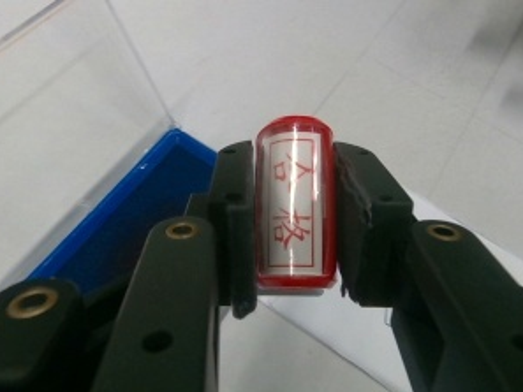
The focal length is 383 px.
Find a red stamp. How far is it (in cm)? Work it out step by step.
Location: (295, 213)
Edges: (295, 117), (295, 292)
Apparent size = 292 - 117 = 175 px
Real size: about 4.8 cm
Distance from the camera = focal length * real size / apparent size = 383 * 4.8 / 175 = 10.5 cm
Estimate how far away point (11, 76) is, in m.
0.24
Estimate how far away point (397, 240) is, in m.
0.09
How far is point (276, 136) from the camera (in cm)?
10.5
